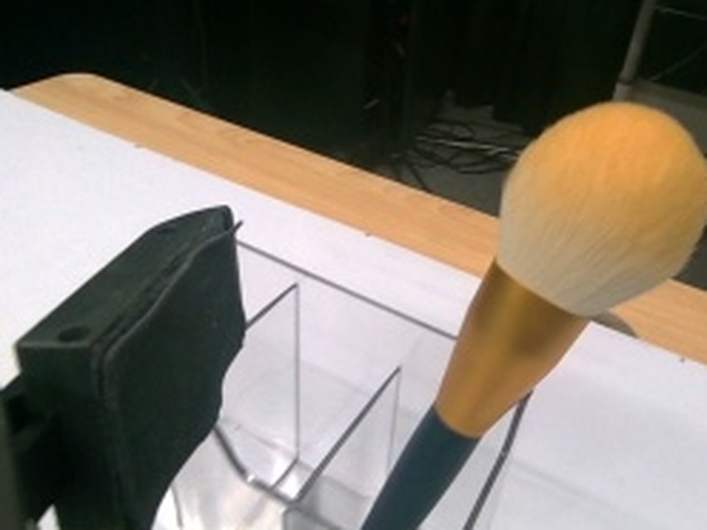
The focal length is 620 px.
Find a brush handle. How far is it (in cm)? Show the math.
Position in the image: (429, 465)
Edge pixels: (391, 471), (437, 501)
Span in the image = sqrt((437 - 391)**2 + (501 - 471)**2) = 55 px
Physical span ~ 1.5 cm
Distance = focal length * physical span / span in the image = 620 * 1.5 / 55 = 16.9 cm
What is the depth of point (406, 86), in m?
1.626
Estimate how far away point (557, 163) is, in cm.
14.8
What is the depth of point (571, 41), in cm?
177.0
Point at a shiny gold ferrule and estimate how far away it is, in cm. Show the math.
Position in the image: (517, 337)
Edge pixels: (460, 337), (536, 383)
Span in the image = sqrt((536 - 460)**2 + (383 - 337)**2) = 89 px
Physical span ~ 2.3 cm
Distance = focal length * physical span / span in the image = 620 * 2.3 / 89 = 16.0 cm
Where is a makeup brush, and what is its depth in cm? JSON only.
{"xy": [608, 180], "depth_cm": 14.1}
